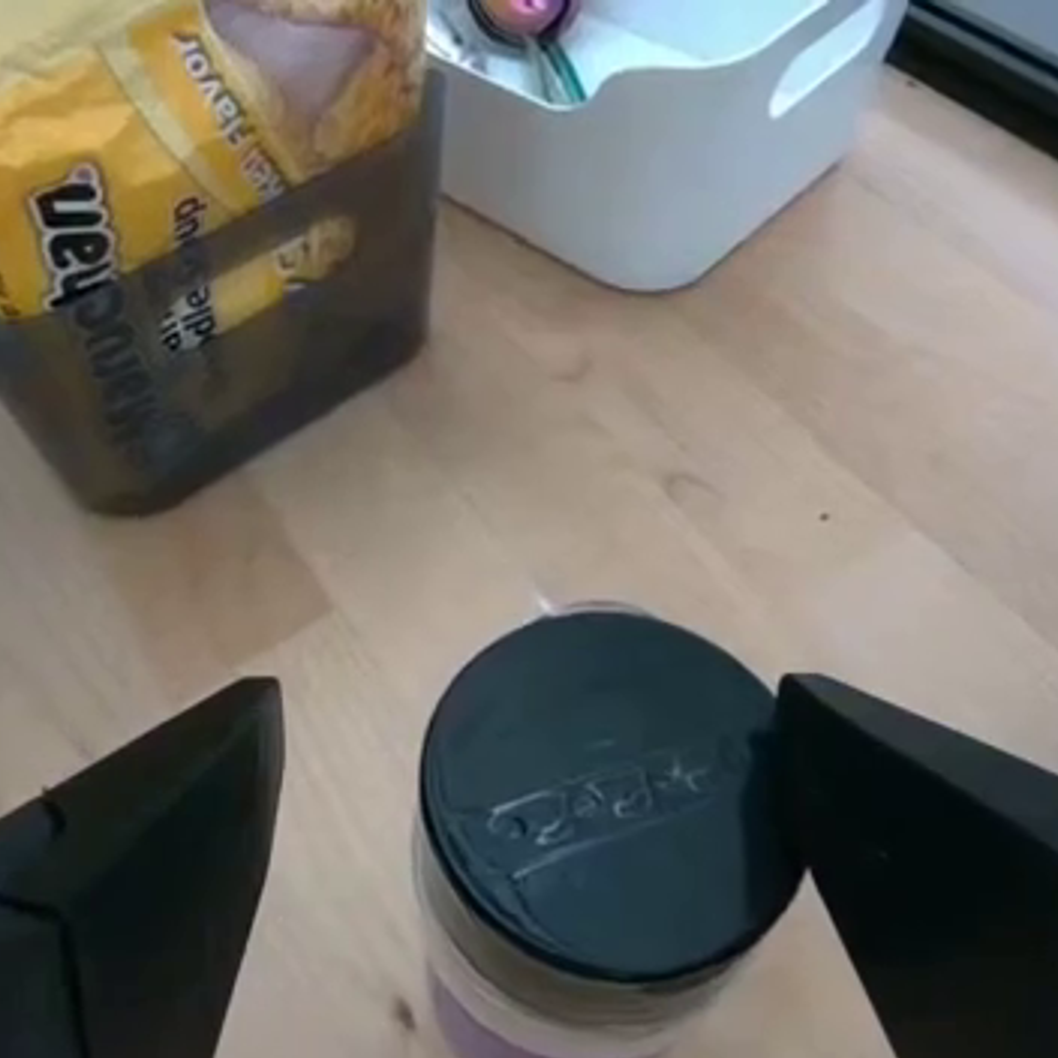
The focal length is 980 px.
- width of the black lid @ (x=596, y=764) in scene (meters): 0.038
